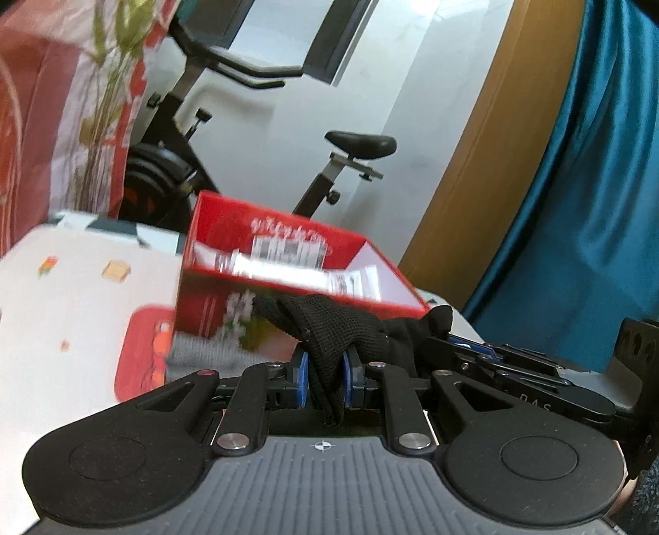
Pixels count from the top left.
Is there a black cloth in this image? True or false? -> True.
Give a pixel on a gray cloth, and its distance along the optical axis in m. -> (206, 354), 0.277 metres
